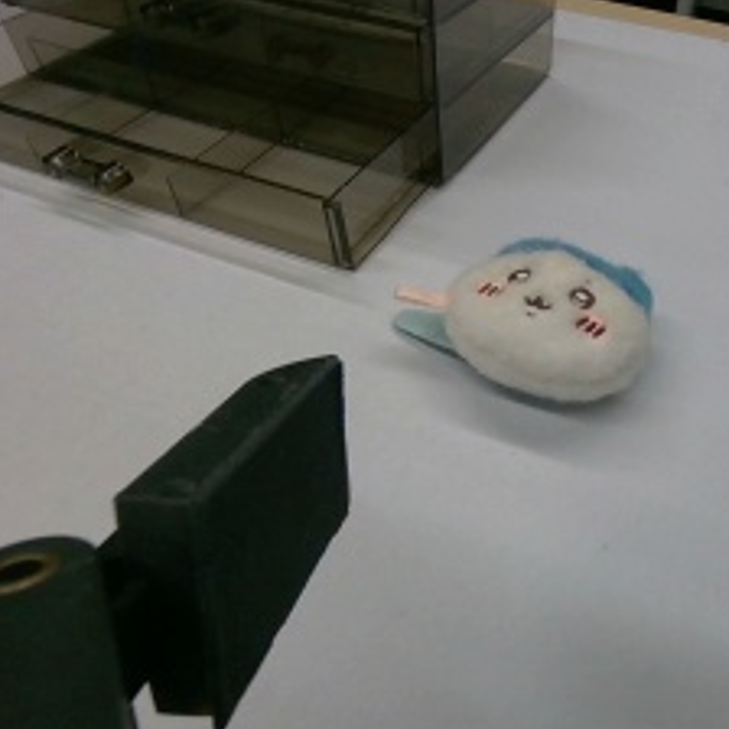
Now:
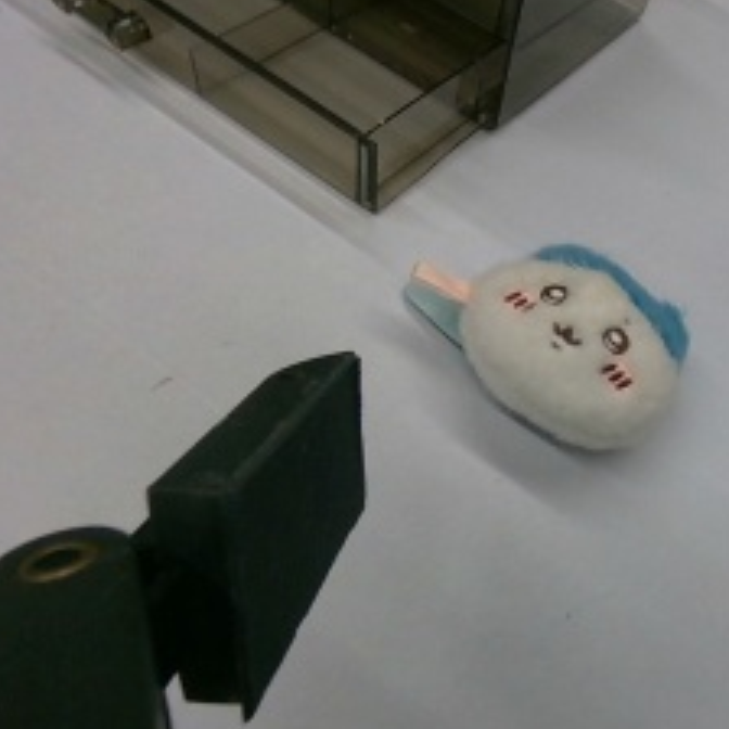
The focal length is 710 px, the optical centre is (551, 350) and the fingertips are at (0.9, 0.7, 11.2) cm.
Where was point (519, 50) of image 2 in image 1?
[445, 110]
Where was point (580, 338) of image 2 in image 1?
[550, 303]
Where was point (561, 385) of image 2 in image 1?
[543, 344]
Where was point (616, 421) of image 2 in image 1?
[601, 364]
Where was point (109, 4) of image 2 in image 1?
[93, 163]
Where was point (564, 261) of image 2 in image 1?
[522, 250]
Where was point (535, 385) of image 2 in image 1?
[521, 352]
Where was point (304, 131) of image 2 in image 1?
[278, 223]
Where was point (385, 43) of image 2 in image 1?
[333, 142]
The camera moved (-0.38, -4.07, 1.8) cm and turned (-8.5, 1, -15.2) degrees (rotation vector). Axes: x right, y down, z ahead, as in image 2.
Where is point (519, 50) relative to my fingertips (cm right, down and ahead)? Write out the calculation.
Match in image 1: (445, 110)
Lens distortion: small
With the camera's turn undone = (445, 110) rotated by (8.5, -1, 15.2) degrees = (511, -37)
Disparity in y = -37 - 50 = -87 px
Pixels from centre = -37 - 350 = -387 px
Depth = (focal length * move down - pixels from centre * move ahead) / disparity = (710 * (-4.07) - (-387) * 1.8) / (-87) = (-2889.7 - (-696.6)) / (-87) = -2193.1 / (-87) = 25.2 cm
Right of the camera = (x - centre x) * depth / focal length = (519 - 551) * 25.2 / 710 = -1.1 cm
Down from the camera = (y - centre y) * depth / focal length = (50 - 350) * 25.2 / 710 = -10.6 cm
Offset = (right, down, depth) - fingertips = (-1.1, -10.6, 25.2) - (0.9, 0.7, 11.2) = (-2.0, -11.3, 14.0) cm
Would closing now pinch that exact spot? no
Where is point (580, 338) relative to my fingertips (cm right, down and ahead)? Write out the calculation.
Match in image 1: (550, 303)
Lens distortion: small
With the camera's turn undone = (550, 303) rotated by (8.5, -1, 15.2) degrees = (564, 196)
Disparity in y = 196 - 338 = -142 px
Pixels from centre = 196 - 350 = -154 px
Depth = (focal length * move down - pixels from centre * move ahead) / disparity = (710 * (-4.07) - (-154) * 1.8) / (-142) = (-2889.7 - (-277.2)) / (-142) = -2612.5 / (-142) = 18.4 cm
Right of the camera = (x - centre x) * depth / focal length = (580 - 551) * 18.4 / 710 = 0.8 cm
Down from the camera = (y - centre y) * depth / focal length = (338 - 350) * 18.4 / 710 = -0.3 cm
Offset = (right, down, depth) - fingertips = (0.8, -0.3, 18.4) - (0.9, 0.7, 11.2) = (-0.1, -1.0, 7.2) cm
Would closing now pinch that exact spot? no
